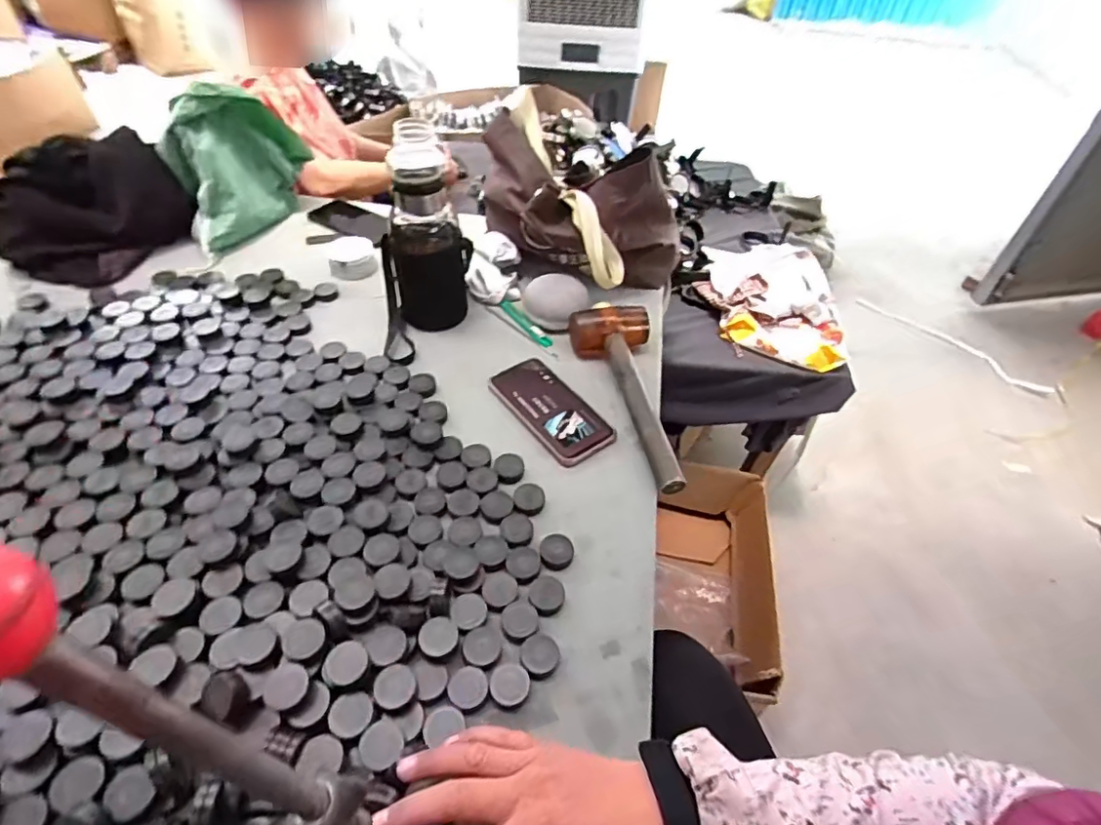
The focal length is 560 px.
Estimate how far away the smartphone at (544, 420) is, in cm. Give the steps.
Edges: (509, 367), (593, 454)
Actual span across the view ≈ 14.7 cm
Span in the image = √((593 - 509)² + (454 - 367)²) = 121 px
Distance from the camera = focal length · actual span / span in the image = 560 · 14.7 / 121 = 68.0 cm
